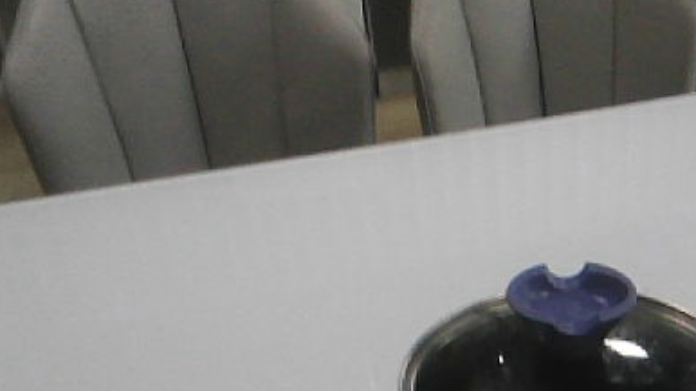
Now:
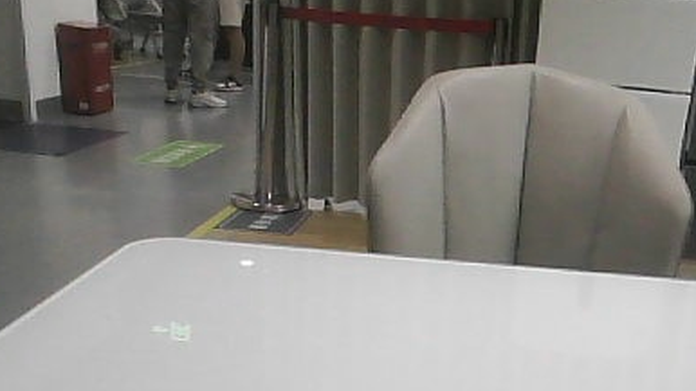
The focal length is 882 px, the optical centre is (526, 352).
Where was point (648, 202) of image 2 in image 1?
[324, 51]
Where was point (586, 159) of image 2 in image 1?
[246, 14]
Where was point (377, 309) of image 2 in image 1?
[58, 268]
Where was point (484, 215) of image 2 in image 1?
[153, 99]
